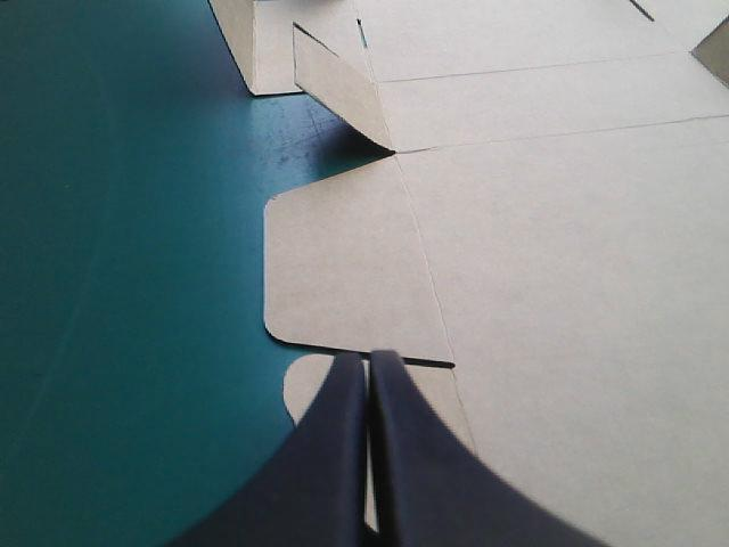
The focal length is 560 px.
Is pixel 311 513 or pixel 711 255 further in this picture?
pixel 711 255

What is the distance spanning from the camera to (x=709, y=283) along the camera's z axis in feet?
1.059

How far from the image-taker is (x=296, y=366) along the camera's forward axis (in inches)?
11.64

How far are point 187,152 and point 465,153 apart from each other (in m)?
0.208

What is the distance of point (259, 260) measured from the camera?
34.9cm

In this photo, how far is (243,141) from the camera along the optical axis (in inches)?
17.09

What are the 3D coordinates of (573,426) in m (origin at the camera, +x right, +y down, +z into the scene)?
(0.101, 0.086, 0.268)

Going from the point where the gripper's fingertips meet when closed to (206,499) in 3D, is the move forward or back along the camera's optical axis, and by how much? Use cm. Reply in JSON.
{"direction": "forward", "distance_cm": 13.2}

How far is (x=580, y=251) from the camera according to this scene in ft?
1.126

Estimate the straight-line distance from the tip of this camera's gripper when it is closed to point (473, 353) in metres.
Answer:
0.187

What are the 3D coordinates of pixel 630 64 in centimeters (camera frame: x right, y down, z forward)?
(23.1, -15.5, 48.7)

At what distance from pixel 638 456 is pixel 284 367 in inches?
6.80

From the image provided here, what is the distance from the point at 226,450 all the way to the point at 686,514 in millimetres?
203

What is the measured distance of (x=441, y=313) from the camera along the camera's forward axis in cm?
31.5

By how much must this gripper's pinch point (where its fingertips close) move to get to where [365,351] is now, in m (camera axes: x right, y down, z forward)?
(0.001, 0.025, 0.180)

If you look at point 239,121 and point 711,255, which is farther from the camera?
point 239,121

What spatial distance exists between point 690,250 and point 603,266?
5.5 centimetres

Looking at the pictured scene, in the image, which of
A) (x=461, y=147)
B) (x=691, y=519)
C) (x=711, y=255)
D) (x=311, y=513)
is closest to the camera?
(x=311, y=513)

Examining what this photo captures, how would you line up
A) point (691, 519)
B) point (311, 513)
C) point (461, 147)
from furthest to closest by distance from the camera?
1. point (461, 147)
2. point (691, 519)
3. point (311, 513)

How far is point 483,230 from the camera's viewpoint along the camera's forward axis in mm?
359

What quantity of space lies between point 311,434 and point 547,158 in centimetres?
36.3

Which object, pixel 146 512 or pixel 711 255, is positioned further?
pixel 711 255

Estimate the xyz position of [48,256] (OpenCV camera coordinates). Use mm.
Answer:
(-196, 7, 358)

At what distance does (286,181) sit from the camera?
400 millimetres

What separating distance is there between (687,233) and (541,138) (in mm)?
121

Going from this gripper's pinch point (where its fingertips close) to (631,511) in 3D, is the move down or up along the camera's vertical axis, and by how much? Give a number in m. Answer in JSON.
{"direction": "down", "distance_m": 0.081}

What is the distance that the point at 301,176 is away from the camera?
0.403 metres
